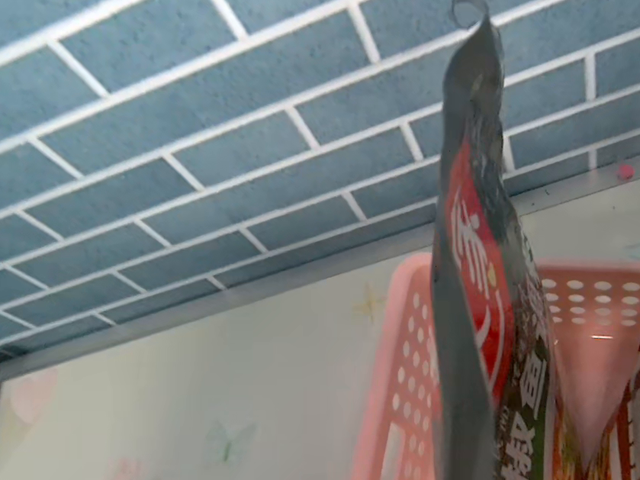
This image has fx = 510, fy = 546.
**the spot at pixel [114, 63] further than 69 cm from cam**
No

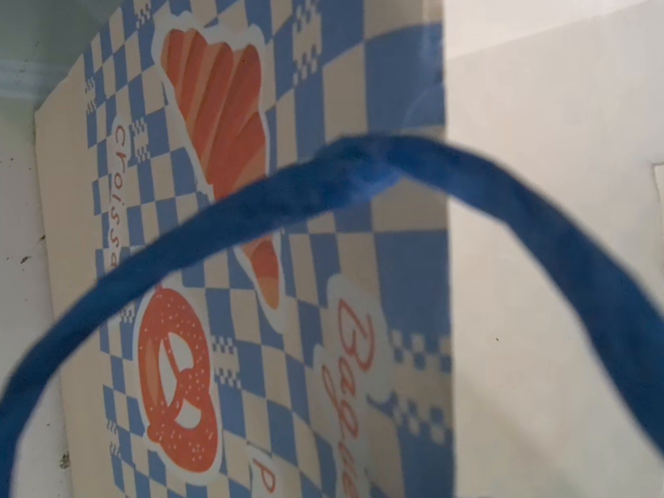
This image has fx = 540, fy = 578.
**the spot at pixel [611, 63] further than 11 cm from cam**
Yes

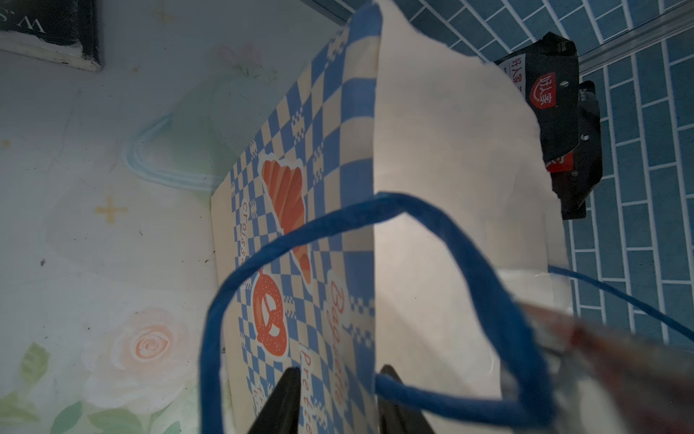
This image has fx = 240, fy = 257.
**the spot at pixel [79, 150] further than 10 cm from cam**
Yes

